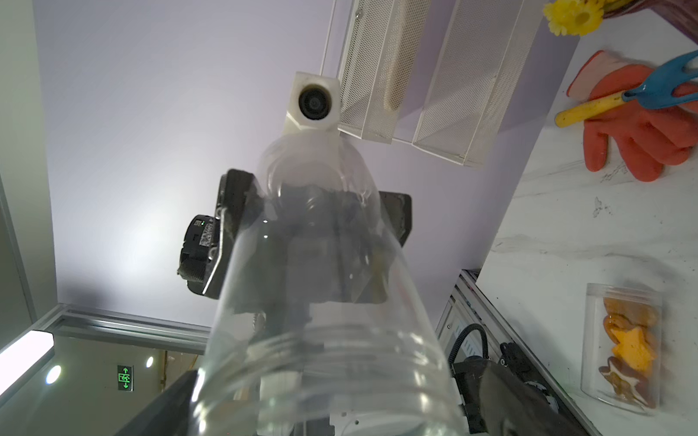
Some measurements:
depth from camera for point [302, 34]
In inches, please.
20.5 in
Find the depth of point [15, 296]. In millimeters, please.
883 mm
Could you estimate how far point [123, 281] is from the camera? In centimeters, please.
66.5 cm
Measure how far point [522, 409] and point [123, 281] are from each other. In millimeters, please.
828 mm
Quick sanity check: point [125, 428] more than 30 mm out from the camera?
yep
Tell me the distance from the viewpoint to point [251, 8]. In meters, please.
0.500 m
